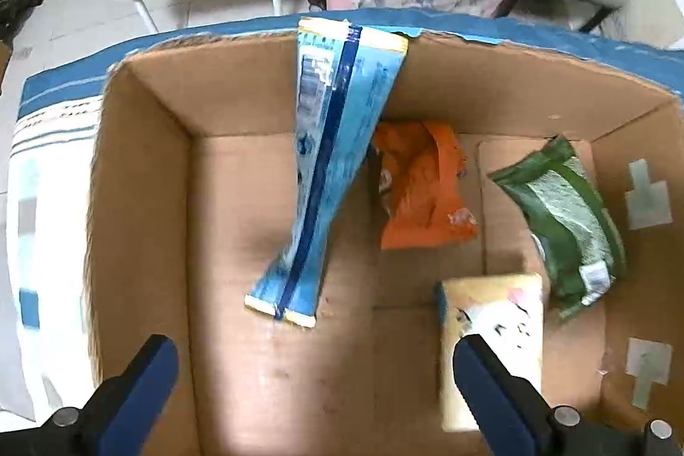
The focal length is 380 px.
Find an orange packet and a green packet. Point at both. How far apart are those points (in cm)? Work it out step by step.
Orange packet: pixel (425, 190), depth ≈ 19.0 cm
Green packet: pixel (566, 214), depth ≈ 19.8 cm
Gap across the image ≈ 10.1 cm
Depth gap = 19.8 - 19.0 = 0.8 cm
Total distance = sqrt(gap across the image^2 + depth gap^2) = sqrt(10.1^2 + 0.8^2) = 10.1 cm
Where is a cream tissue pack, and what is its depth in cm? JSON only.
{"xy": [495, 331], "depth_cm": 19.0}
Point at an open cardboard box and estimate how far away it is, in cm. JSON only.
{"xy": [140, 208], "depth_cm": 17.2}
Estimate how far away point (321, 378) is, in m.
0.230
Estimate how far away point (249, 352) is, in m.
0.231
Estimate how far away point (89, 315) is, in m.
0.129
